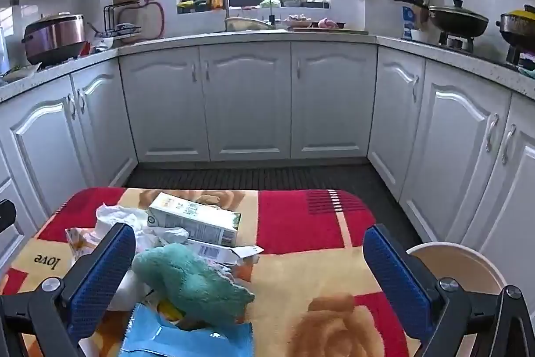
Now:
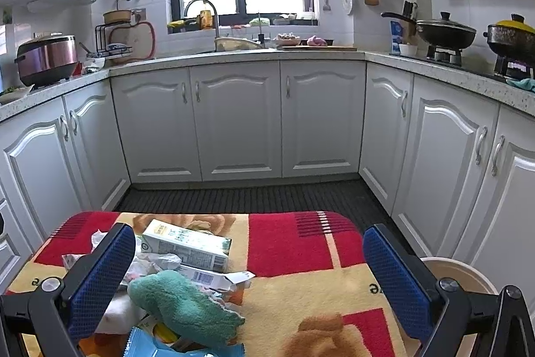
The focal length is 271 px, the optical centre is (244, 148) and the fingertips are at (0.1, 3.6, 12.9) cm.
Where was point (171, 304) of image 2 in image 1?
[177, 278]
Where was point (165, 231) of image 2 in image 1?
[173, 204]
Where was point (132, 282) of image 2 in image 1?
[137, 255]
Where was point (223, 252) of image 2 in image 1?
[232, 227]
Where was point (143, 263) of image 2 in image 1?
[149, 237]
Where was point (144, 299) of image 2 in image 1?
[149, 273]
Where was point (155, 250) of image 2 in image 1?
[161, 224]
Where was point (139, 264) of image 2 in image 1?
[145, 238]
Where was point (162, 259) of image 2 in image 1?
[168, 233]
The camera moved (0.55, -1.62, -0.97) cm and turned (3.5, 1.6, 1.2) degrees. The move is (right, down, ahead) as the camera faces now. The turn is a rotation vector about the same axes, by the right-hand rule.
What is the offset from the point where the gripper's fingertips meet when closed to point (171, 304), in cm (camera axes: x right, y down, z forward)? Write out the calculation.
In image 1: (177, 278)
Lens distortion: too large to triangulate
Depth by eye ≈ 23.0 cm
Right of the camera ≈ -7.4 cm
Down from the camera ≈ 15.4 cm
From the fingertips = (right, down, depth) - fingertips = (-7.4, 15.4, 23.0) - (0.1, 3.6, 12.9) = (-7.5, 11.8, 10.1) cm
Between the fingers? no
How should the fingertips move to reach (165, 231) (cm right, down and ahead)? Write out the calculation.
In image 1: (173, 204)
Lens distortion: small
Corrected for the turn = (173, 204) rotated by (-3.5, -1.6, -1.2) degrees = (165, 224)
Shift in y = 224 - 231 = -7 px, too small to triangulate
Depth by eye ≈ 35.1 cm
Right of the camera ≈ -10.9 cm
Down from the camera ≈ 11.4 cm
From the fingertips = (right, down, depth) - fingertips = (-10.9, 11.4, 35.1) - (0.1, 3.6, 12.9) = (-11.0, 7.8, 22.2) cm
Between the fingers? no
